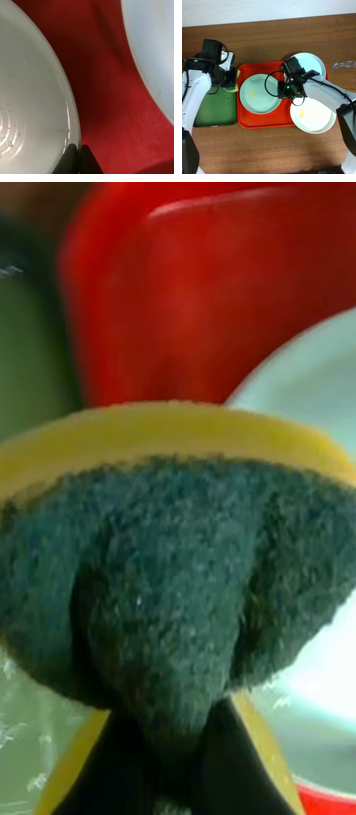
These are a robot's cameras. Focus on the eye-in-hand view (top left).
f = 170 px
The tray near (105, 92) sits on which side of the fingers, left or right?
right

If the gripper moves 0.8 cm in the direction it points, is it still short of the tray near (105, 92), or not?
yep

